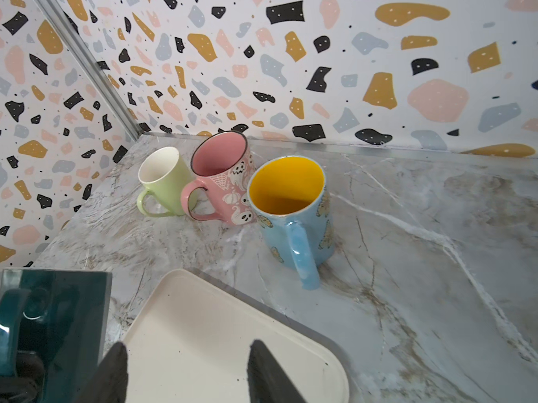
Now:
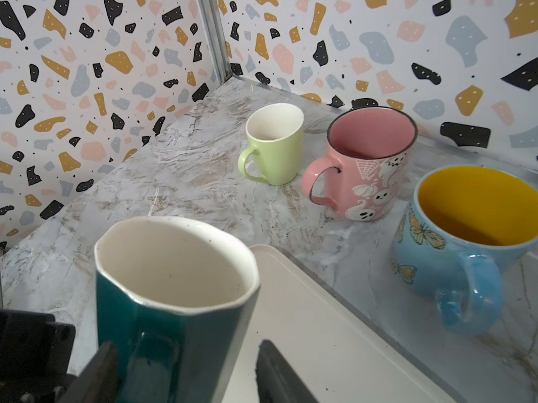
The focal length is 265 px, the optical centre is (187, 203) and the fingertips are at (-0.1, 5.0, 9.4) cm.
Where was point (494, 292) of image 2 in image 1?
[306, 247]
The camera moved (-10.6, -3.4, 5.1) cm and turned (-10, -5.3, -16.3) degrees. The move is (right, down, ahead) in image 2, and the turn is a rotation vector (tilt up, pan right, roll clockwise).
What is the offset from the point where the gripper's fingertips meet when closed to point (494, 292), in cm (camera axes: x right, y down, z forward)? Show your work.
Same point in image 1: (306, 247)
Lens distortion: small
Corrected for the turn = (306, 247) rotated by (10, 5.3, 16.3) degrees = (322, 237)
Parallax in x = 322 - 494 = -172 px
Pixels from centre = 322 - 187 = 135 px
Depth = (focal length × move right - pixels from centre × move ahead) / parallax = (265 × (-10.6) - 135 × 5.1) / (-172) = (-2809 - 688.5) / (-172) = -3497.5 / (-172) = 20.3 cm
Right of the camera ≈ 23.5 cm
Down from the camera ≈ 6.4 cm
From the fingertips = (right, down, depth) - fingertips = (23.5, 6.4, 20.3) - (-0.1, 5.0, 9.4) = (23.6, 1.4, 10.9) cm
Would closing now pinch that exact spot? no
